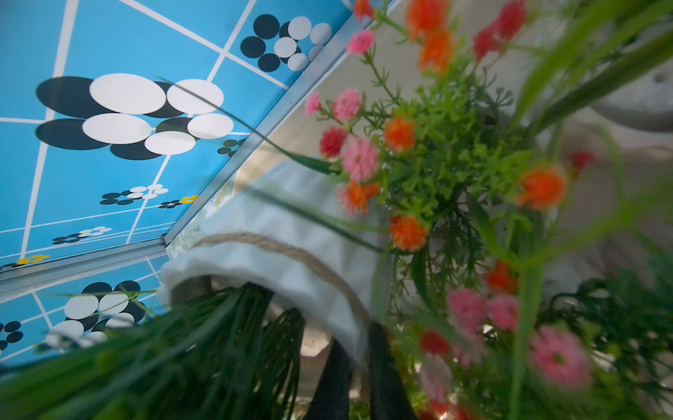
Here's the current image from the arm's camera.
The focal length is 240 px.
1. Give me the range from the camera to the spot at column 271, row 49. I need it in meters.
0.246 m
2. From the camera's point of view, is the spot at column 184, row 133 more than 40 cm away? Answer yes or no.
No
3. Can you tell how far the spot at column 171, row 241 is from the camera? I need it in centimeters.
57.7 cm
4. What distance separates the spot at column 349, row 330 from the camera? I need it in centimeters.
8.0 cm
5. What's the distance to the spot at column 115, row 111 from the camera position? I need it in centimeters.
23.8 cm
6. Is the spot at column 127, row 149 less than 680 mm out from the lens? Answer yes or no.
Yes
